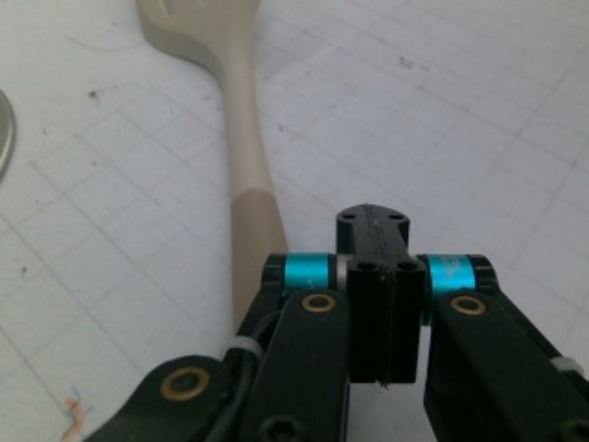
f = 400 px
What's the camera's distance to the surface at (297,139)? (Unit: centimeters) Round it. Digits only. 17
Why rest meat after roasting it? Resting lets the juices settle back into the meat so that it stays moist when cut.
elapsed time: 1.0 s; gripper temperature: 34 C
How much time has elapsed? The elapsed time is 1.0 s.
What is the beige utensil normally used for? It is normally used for stirring, turning or serving food while cooking.
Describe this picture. A black robot gripper with shiny blue parts is above a pale surface marked with grid lines, next to a beige kitchen utensil.
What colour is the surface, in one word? White
